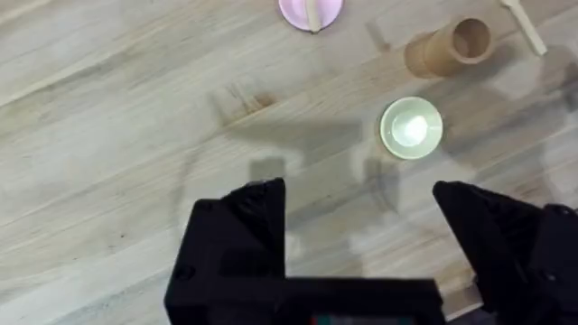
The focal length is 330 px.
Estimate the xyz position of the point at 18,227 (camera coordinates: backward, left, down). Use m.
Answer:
(-0.419, 0.341, 0.078)

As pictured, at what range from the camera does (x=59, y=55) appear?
41.1 cm

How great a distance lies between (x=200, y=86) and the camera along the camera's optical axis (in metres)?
0.418

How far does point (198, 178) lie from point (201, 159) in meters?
0.025

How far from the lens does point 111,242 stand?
423mm

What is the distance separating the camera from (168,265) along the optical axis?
426mm

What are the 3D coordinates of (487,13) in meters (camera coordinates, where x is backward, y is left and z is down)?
(-0.422, -0.258, -0.196)

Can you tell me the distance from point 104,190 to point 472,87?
493 millimetres

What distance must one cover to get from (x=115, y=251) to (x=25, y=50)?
276 millimetres

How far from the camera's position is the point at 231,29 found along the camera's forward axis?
1.363 ft

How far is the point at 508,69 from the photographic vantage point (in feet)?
1.402

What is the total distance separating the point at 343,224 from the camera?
431 mm

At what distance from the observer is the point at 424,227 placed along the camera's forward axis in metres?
0.434

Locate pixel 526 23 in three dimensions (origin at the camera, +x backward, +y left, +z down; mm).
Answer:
(-419, -307, -182)

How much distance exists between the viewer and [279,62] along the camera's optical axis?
419 mm

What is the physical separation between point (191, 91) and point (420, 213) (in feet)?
1.102

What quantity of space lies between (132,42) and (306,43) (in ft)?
0.720

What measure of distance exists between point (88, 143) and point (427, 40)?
0.452m
